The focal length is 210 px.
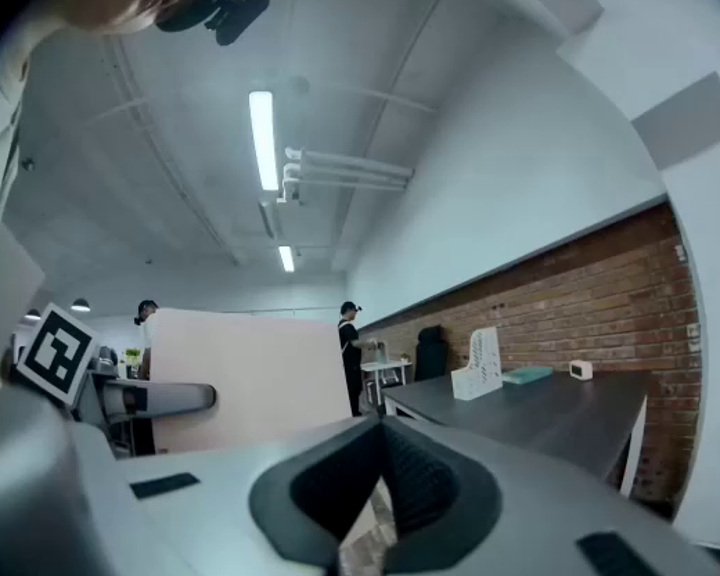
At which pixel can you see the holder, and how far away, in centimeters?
(478, 364), 79.7 centimeters

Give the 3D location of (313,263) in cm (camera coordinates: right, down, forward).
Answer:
(-119.4, -62.8, 536.6)

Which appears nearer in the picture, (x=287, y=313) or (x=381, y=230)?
(x=381, y=230)

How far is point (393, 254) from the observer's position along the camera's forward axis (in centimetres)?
273.0

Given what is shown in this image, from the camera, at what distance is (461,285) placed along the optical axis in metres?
1.51

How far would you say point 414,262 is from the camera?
2.19m

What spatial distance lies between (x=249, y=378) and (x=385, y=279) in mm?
2844

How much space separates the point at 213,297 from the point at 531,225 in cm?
634.3

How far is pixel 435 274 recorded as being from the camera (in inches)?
71.31

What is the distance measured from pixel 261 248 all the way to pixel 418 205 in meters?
3.95

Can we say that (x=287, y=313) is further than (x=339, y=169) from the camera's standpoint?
Yes

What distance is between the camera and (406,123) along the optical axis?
76.01 inches

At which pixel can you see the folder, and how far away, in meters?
(252, 373), 0.224 meters

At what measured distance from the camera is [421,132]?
1.98 metres

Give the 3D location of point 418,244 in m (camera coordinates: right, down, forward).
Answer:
(0.605, -0.463, 2.103)

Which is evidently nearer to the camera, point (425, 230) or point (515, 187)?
point (515, 187)

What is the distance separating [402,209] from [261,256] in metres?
4.02

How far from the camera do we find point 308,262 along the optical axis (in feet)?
17.23

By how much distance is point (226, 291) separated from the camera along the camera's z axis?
16.881 ft
